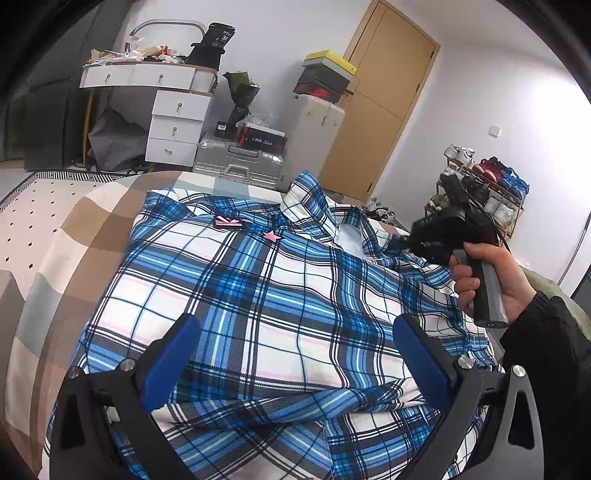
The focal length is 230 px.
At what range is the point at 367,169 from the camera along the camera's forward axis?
81.32 inches

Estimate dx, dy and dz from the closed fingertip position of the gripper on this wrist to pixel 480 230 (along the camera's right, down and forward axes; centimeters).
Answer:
(22.6, -6.1, 7.9)

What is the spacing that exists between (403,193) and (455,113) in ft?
3.235

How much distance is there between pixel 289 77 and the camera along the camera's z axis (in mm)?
1368

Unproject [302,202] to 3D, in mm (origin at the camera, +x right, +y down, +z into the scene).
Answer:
(11, -68, 316)

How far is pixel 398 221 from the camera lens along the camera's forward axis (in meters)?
2.012

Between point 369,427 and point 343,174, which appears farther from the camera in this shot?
point 343,174

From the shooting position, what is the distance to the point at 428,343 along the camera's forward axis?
0.250 feet

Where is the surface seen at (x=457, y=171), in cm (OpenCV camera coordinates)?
(110.6, -54.7, 120.5)

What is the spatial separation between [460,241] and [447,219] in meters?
0.033

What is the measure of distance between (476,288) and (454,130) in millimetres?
2030

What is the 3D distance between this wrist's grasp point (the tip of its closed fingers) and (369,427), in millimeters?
128

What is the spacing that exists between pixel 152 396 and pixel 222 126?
1.266 m

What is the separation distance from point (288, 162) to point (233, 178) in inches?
15.87

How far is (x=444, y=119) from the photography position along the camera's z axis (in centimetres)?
151.8

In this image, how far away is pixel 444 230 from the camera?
25.2 cm

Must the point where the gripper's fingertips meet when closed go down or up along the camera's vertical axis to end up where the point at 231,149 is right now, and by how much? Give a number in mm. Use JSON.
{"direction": "up", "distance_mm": 537}

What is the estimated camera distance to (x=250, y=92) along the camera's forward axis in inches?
48.19

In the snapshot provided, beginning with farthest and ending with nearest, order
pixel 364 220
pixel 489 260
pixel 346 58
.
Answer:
pixel 346 58, pixel 364 220, pixel 489 260

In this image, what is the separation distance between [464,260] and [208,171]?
1.117m

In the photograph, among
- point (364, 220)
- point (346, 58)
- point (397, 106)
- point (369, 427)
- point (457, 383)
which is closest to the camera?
point (457, 383)

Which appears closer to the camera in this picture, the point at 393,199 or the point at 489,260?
the point at 489,260

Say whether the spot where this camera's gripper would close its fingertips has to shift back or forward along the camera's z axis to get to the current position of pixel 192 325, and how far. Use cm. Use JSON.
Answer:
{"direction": "back", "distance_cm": 3.1}

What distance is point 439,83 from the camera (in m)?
1.489

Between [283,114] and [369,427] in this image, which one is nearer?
[369,427]

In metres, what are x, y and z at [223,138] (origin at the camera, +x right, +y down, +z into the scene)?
(-0.380, -0.602, 1.070)

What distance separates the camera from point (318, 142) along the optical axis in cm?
130.4
